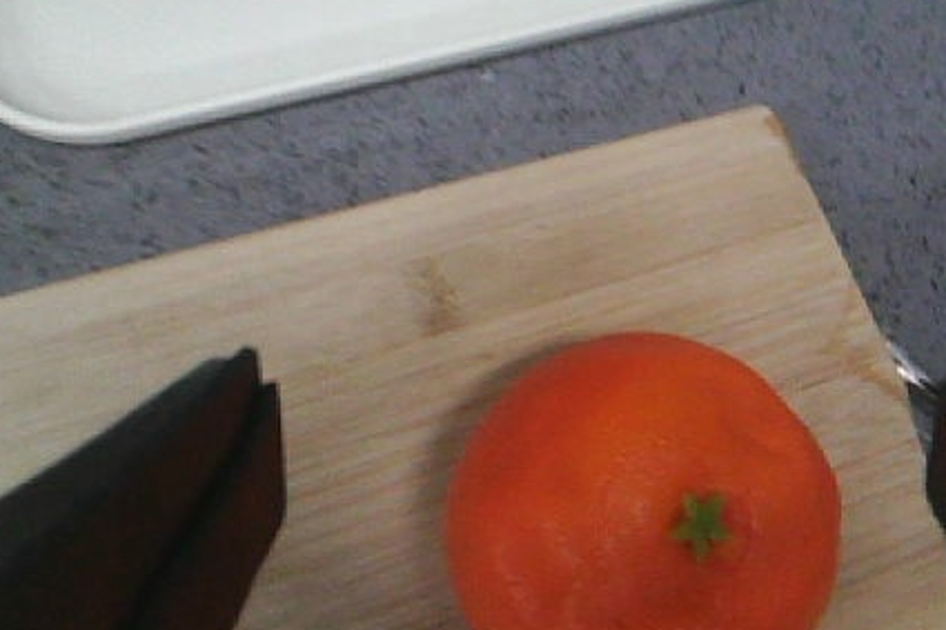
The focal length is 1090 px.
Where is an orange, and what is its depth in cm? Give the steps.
Position in the image: (639, 530)
Endpoints: (465, 447), (818, 623)
Size in the image = sqrt((818 - 465)**2 + (623 - 447)**2) = 394 px
True size ~ 6.7 cm
Distance = focal length * true size / size in the image = 1090 * 6.7 / 394 = 18.5 cm
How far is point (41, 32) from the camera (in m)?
0.269
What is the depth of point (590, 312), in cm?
25.0
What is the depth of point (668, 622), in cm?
16.8
